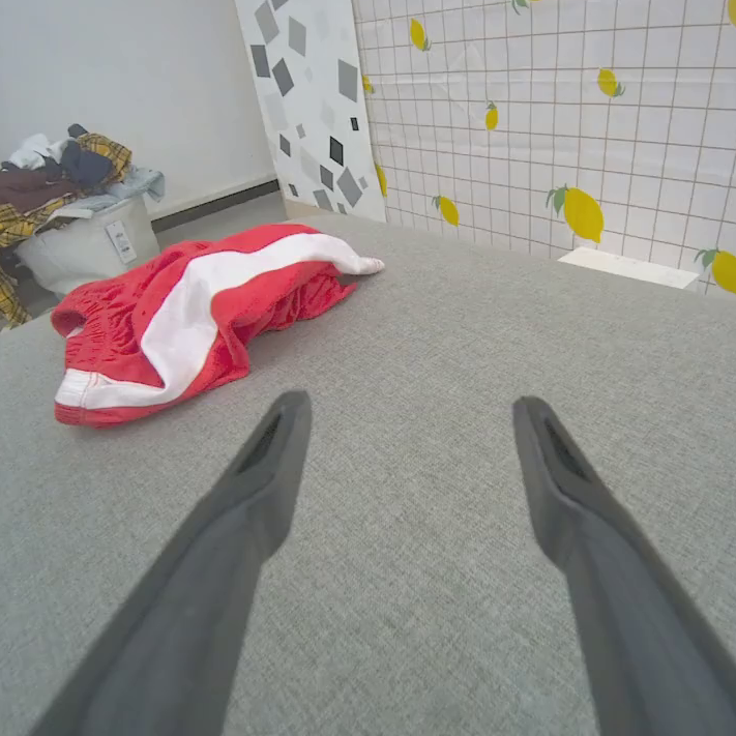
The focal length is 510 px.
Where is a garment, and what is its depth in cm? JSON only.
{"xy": [198, 317], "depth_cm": 27.9}
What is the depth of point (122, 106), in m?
1.532
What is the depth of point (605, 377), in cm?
27.1
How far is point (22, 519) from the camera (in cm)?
26.2
